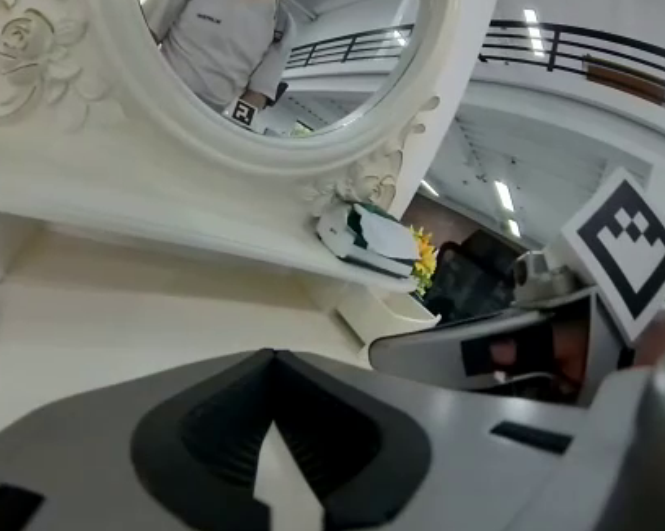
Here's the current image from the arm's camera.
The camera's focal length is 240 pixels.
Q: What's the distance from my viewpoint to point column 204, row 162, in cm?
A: About 23 cm.
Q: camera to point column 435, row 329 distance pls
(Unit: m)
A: About 0.14 m.
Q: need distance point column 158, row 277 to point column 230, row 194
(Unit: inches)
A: Around 5 in.
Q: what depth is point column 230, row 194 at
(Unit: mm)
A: 279 mm or so.
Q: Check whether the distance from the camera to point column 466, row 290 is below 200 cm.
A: yes
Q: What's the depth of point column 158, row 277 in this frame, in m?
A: Approximately 0.22 m.
